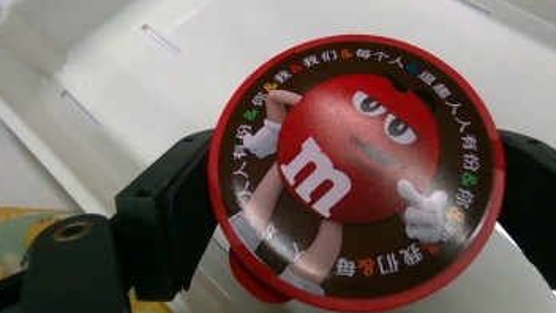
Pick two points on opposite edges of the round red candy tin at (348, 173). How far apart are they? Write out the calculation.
Actual span ≈ 6.4 cm
Edge pixels: (209, 173), (503, 173)
Apparent span = 503 - 209 = 294 px
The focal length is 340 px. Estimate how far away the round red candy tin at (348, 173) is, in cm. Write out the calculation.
Distance from the camera = focal length × actual span / apparent span = 340 × 6.4 / 294 = 7.4 cm
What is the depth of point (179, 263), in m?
0.069
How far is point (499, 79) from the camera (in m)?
0.163
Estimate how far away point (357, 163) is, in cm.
7.6
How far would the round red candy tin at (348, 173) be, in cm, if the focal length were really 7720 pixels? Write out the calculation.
Distance from the camera = focal length × actual span / apparent span = 7720 × 6.4 / 294 = 168.1 cm
